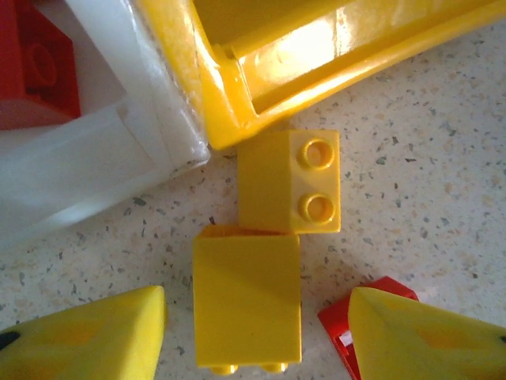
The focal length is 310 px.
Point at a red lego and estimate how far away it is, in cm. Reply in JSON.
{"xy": [39, 95], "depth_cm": 9.5}
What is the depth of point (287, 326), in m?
0.091
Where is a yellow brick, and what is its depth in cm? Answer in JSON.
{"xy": [288, 185], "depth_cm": 9.3}
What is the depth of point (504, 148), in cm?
12.5
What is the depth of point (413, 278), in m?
0.124
